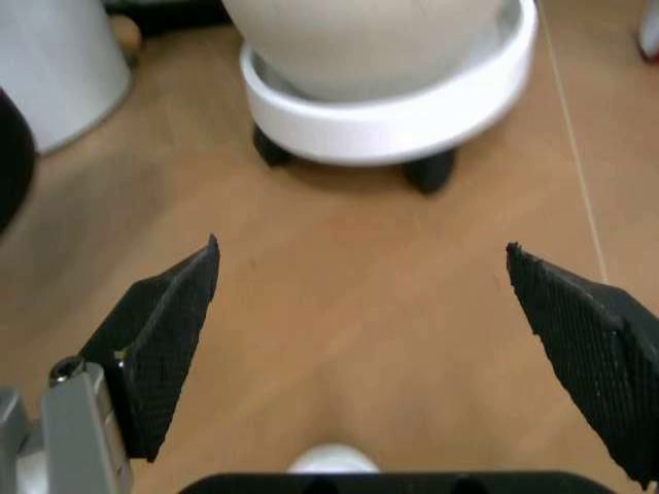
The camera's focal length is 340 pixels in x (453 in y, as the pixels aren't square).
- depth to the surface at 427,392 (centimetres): 29.3
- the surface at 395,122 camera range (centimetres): 35.6
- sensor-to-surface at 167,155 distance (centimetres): 60.5
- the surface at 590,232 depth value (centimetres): 35.2
